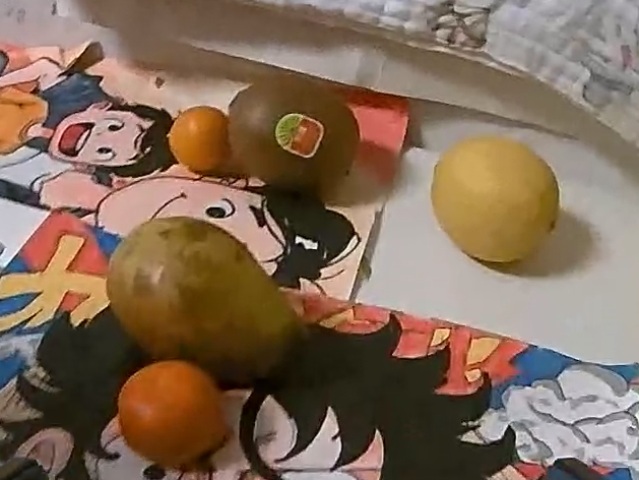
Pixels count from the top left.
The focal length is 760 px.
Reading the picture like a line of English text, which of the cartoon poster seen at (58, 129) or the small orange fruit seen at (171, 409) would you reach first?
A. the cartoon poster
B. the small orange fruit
A
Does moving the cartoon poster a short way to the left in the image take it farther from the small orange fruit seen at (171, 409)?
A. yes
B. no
A
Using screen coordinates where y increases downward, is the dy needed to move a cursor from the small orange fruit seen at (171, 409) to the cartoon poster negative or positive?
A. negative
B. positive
A
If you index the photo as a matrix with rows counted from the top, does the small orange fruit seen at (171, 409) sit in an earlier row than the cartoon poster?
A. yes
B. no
B
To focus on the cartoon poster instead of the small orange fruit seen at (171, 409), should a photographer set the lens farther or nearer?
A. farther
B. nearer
A
